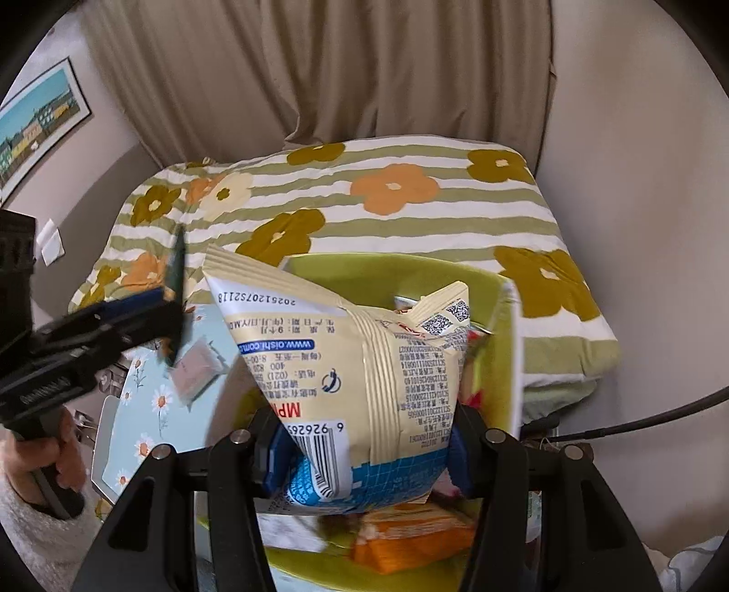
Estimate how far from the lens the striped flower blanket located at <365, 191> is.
85.7 cm.
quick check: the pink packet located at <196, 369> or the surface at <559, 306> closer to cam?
The pink packet located at <196, 369>.
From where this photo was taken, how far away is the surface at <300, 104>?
96.0 cm.
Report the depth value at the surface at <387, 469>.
7.8 cm.
